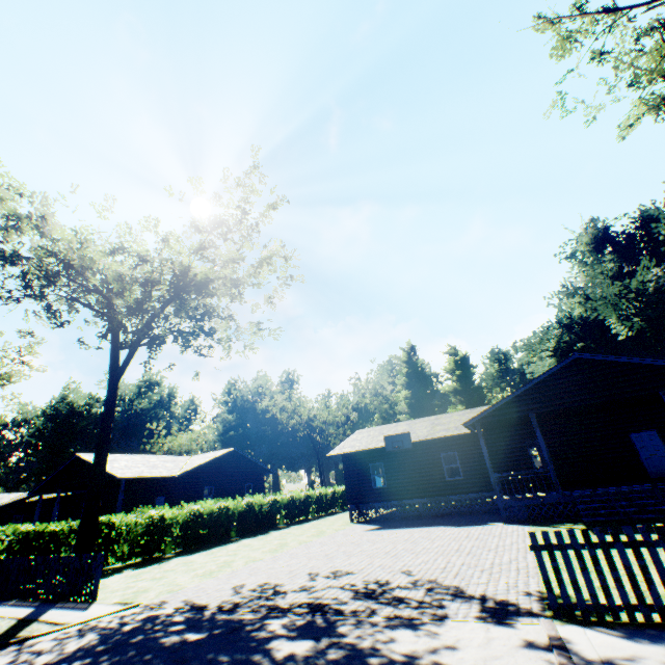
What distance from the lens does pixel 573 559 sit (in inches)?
338

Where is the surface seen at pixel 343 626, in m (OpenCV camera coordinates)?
(0.20, 5.43, 6.15)

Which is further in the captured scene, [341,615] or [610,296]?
[610,296]

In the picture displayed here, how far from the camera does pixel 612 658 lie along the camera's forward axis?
4074 millimetres

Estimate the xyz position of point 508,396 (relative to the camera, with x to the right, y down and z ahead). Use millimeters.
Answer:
(8483, 3078, 16016)

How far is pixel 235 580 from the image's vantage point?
1070 cm

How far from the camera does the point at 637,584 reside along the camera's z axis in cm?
501

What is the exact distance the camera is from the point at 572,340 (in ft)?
98.2

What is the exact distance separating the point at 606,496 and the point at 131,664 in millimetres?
16887

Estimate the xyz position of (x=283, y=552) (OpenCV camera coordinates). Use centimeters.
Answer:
(-218, 972, 1471)

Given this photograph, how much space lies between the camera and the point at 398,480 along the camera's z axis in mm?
22312

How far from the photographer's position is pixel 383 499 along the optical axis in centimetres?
2234

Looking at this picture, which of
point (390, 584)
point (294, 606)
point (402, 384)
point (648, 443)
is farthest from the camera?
point (402, 384)

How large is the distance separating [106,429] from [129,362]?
11.5 feet

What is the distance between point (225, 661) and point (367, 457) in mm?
19389

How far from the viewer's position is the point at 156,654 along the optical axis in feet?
19.1

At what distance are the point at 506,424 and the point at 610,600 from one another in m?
14.9

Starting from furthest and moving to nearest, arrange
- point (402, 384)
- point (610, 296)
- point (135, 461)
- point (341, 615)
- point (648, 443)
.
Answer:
point (402, 384) → point (135, 461) → point (610, 296) → point (648, 443) → point (341, 615)

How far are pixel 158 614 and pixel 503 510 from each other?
45.8ft

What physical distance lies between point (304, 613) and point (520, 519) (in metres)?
13.4

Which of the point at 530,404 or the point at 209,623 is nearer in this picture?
the point at 209,623

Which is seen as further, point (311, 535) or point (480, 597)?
point (311, 535)

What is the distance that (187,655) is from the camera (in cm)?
561
